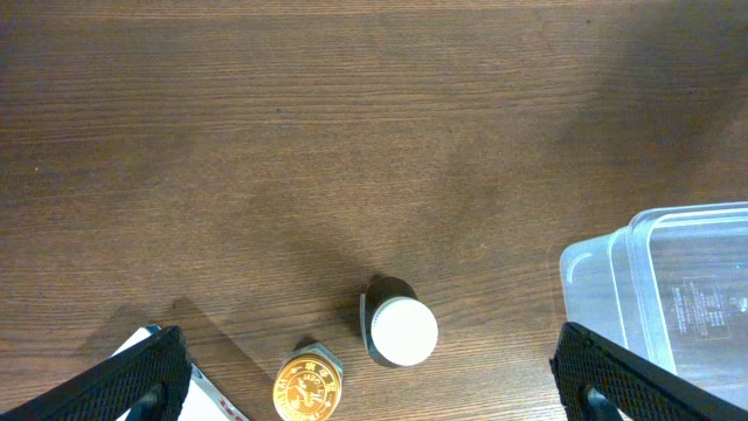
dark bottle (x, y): (400, 330)
